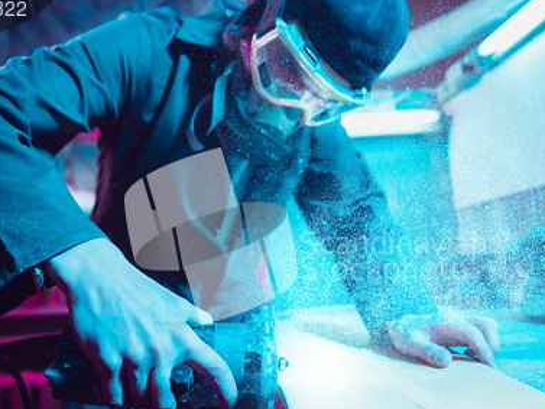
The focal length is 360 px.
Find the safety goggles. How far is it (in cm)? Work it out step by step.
Position in the image: (299, 75)
Endpoints: (253, 35), (341, 113)
Apparent span = √((341 − 253)² + (113 − 35)²) = 118 px
Physical span ≈ 14.0 cm
Depth = focal length × physical span / apparent span = 360 × 14.0 / 118 = 42.7 cm
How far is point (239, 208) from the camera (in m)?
0.502
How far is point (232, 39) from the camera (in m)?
0.474
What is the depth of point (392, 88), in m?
0.581
